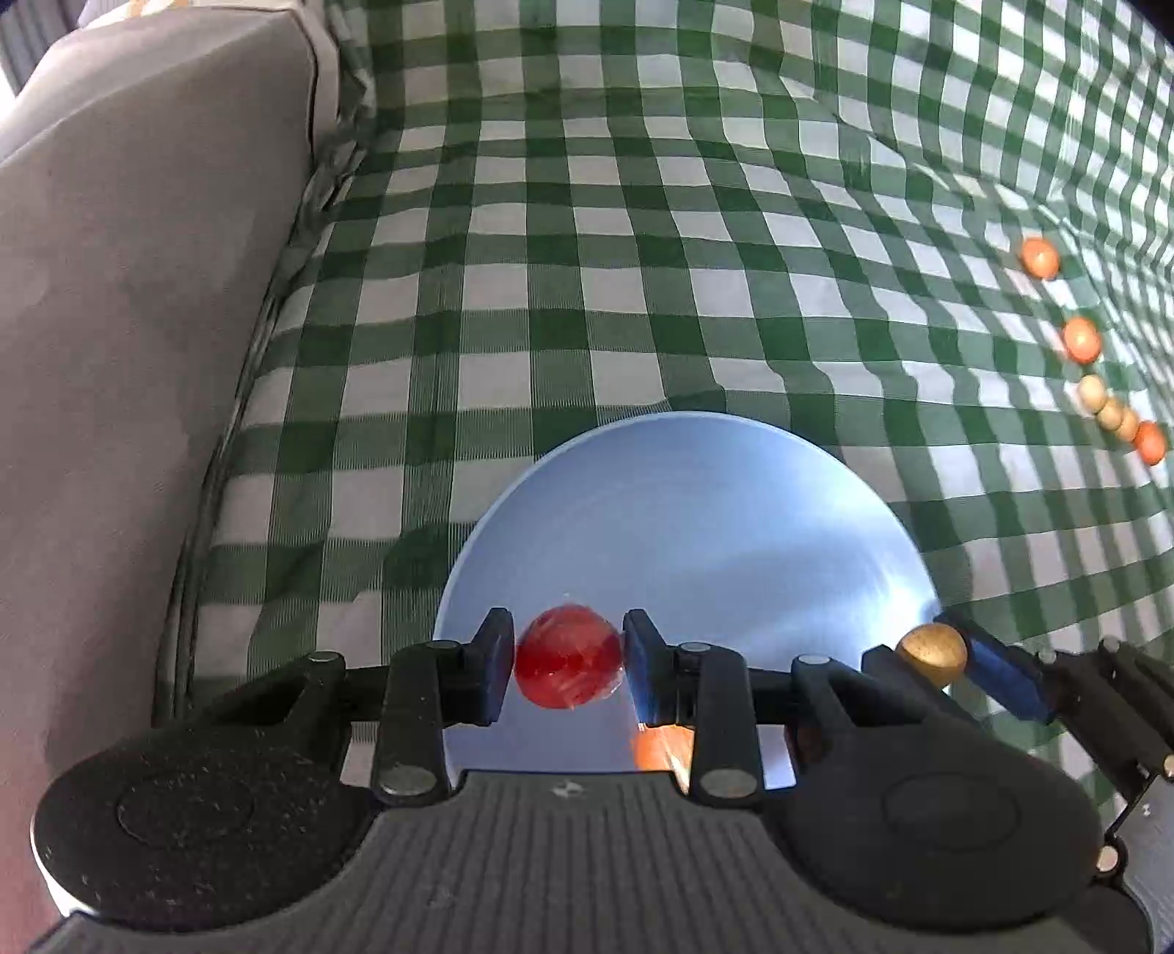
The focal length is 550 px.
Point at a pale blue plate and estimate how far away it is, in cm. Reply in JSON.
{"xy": [723, 525], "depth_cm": 21.4}
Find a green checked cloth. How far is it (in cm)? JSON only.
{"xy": [596, 210], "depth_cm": 29.9}
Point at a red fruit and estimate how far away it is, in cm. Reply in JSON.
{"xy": [569, 660], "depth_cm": 13.0}
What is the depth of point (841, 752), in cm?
6.1
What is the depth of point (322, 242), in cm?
27.9
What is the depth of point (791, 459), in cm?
21.4
